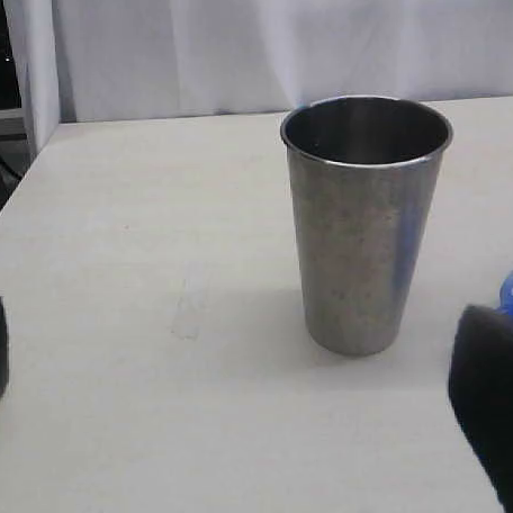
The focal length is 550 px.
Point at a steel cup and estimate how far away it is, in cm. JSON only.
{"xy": [366, 225], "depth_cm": 28.3}
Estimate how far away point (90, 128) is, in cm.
67.6
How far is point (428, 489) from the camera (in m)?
0.276
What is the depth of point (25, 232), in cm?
49.8
